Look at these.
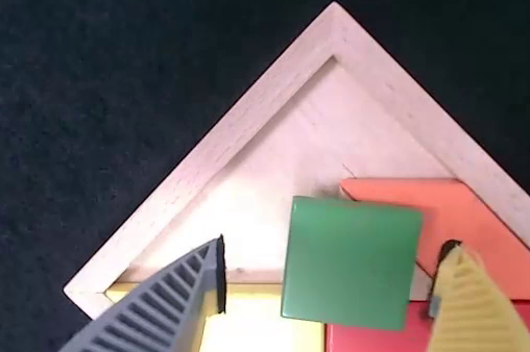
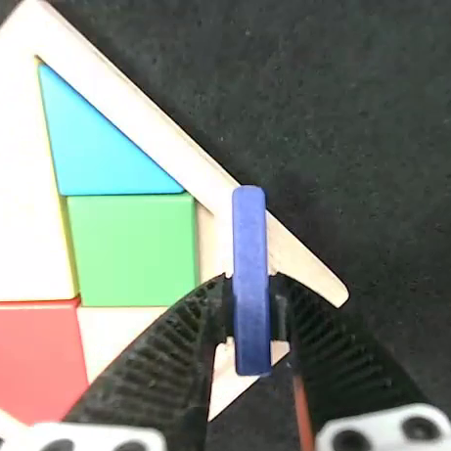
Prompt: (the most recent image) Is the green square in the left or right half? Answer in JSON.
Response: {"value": "left"}

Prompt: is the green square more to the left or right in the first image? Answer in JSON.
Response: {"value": "right"}

